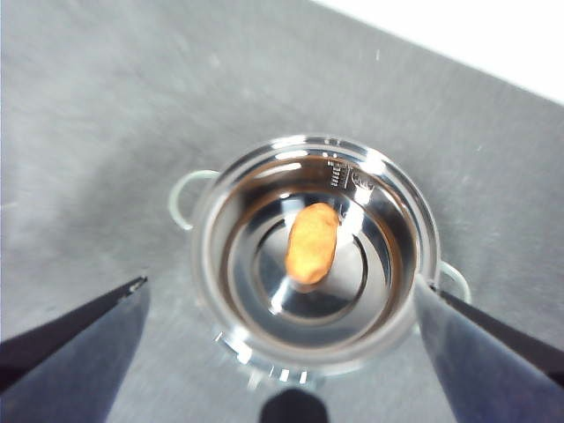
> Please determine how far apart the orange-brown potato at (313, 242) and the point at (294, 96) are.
29.2 centimeters
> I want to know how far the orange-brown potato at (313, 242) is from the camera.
40.9 centimeters
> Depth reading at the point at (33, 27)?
67.9 centimeters
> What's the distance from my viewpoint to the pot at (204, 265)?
38.2 centimeters
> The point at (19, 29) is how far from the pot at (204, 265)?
60.3 centimeters
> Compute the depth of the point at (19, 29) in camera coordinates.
67.8 centimeters
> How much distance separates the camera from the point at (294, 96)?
61.2 centimeters
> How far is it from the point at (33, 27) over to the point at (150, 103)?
27.8 centimeters
